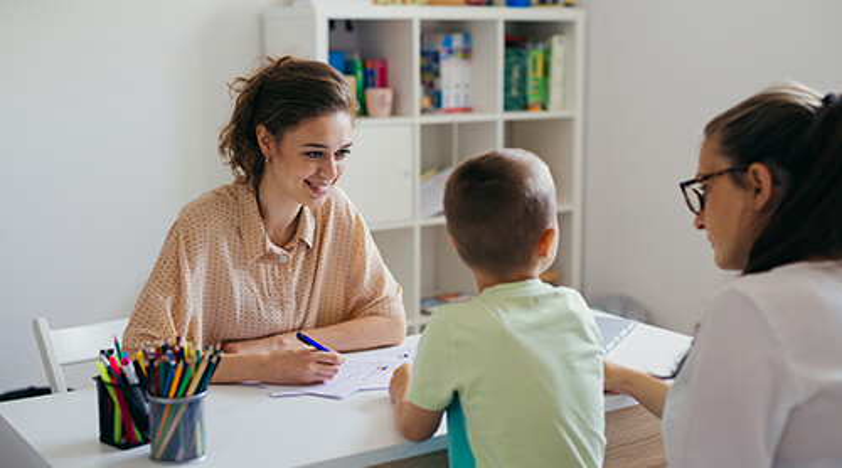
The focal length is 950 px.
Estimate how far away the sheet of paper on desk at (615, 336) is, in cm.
198.0
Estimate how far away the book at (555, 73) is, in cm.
375.6
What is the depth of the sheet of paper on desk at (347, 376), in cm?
171.6
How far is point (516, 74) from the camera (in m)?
3.709
